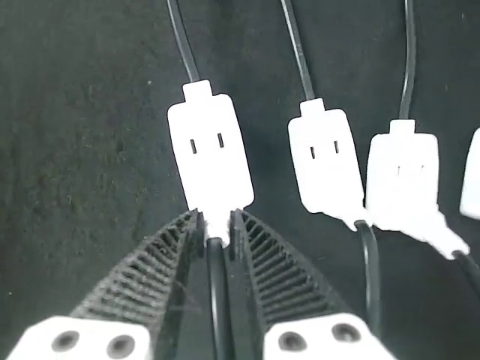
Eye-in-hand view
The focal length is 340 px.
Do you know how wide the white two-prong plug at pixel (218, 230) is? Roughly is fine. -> Approx. 1 inch.
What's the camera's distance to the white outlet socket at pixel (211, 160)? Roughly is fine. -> Approx. 6 inches.
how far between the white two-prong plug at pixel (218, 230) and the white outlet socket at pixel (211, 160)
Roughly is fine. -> Approx. 1 inch.
